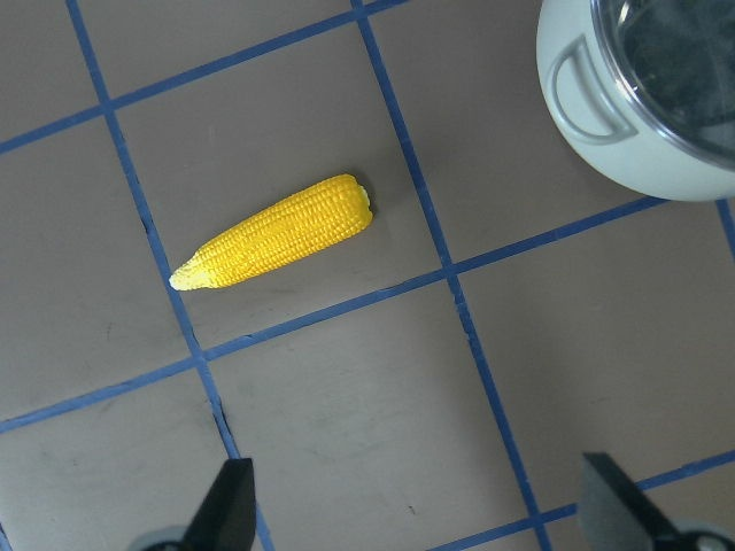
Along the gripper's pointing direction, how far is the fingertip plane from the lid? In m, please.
approx. 0.268m
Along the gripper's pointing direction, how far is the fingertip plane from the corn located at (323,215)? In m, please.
approx. 0.275m
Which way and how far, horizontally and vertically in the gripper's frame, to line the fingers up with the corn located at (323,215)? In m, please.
left: 0.051m, up: 0.079m
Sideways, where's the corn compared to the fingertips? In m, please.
left: 0.051m
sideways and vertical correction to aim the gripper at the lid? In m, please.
right: 0.216m, up: 0.206m
